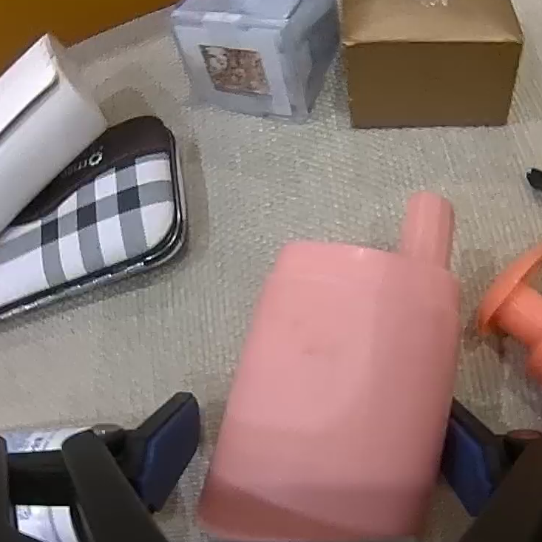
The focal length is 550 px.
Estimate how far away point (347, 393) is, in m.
0.10
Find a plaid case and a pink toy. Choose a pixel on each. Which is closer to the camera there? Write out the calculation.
Plaid case: pixel (120, 214), depth ≈ 16.4 cm
Pink toy: pixel (330, 445), depth ≈ 9.9 cm
Comparison: 9.9 < 16.4
Closer: pink toy
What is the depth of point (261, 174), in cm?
18.6
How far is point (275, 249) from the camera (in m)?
0.17
